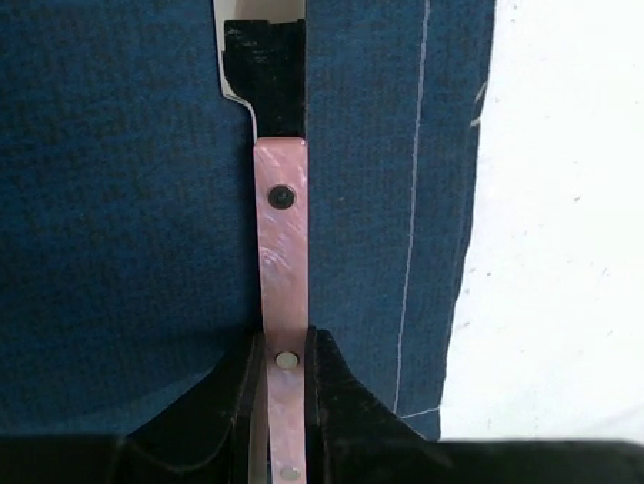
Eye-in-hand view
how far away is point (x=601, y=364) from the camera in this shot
The depth is 25 cm.
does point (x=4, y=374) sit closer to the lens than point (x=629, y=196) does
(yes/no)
Yes
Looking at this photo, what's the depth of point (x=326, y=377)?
The camera is 10 cm from point (x=326, y=377).
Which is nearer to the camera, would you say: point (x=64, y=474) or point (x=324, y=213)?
Should be point (x=64, y=474).
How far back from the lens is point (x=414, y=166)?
Close to 14 cm.
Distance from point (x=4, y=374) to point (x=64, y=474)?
Just about 10 cm.
